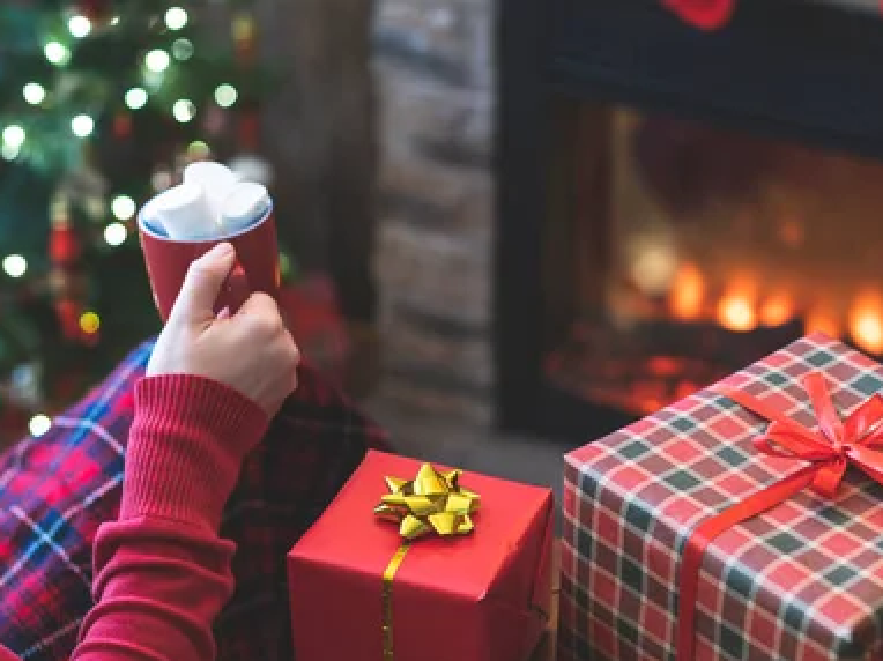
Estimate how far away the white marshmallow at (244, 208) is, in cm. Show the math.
Edge pixels: (219, 203), (269, 203)
Physical span ~ 3.8 cm
Span in the image = 269 - 219 = 50 px
Focal length ~ 1680 px
Depth = focal length * physical span / span in the image = 1680 * 3.8 / 50 = 127.7 cm
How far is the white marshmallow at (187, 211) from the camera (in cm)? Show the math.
Edge pixels: (155, 226), (211, 199)
Physical span ~ 4.7 cm
Span in the image = sqrt((211 - 155)**2 + (226 - 199)**2) = 62 px
Depth = focal length * physical span / span in the image = 1680 * 4.7 / 62 = 127.4 cm
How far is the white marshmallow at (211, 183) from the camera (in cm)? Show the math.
Edge pixels: (189, 164), (229, 190)
Physical span ~ 3.7 cm
Span in the image = sqrt((229 - 189)**2 + (190 - 164)**2) = 48 px
Depth = focal length * physical span / span in the image = 1680 * 3.7 / 48 = 129.5 cm
